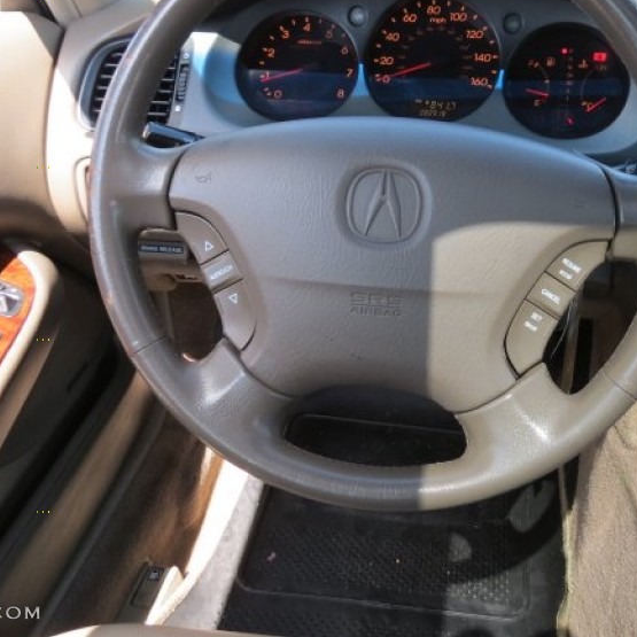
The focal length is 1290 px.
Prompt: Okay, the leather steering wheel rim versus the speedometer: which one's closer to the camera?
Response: leather steering wheel rim

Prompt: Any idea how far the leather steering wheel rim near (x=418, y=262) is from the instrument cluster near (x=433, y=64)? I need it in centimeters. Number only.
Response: 28.6

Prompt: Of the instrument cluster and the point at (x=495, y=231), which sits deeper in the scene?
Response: instrument cluster

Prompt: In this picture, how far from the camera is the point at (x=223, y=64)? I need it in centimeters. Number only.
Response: 110.1

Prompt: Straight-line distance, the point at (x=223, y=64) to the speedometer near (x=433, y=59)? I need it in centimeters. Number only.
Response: 18.0

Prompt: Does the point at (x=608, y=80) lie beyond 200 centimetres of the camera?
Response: No

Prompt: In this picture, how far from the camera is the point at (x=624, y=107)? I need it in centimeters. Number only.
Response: 105.1

